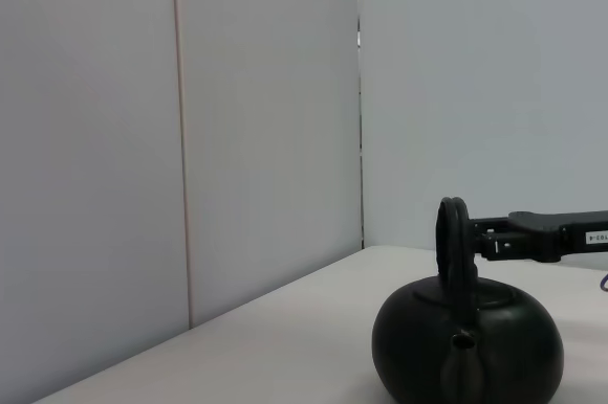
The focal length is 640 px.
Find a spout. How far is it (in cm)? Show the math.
Position in the image: (462, 377)
Opposite edges: (442, 367), (482, 367)
Apparent span = 482 − 442 = 40 px
Physical span ≈ 2.5 cm
Depth = focal length × physical span / apparent span = 640 × 2.5 / 40 = 40.0 cm
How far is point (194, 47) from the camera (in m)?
0.668
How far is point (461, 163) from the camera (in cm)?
91.1
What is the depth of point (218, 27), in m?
0.699
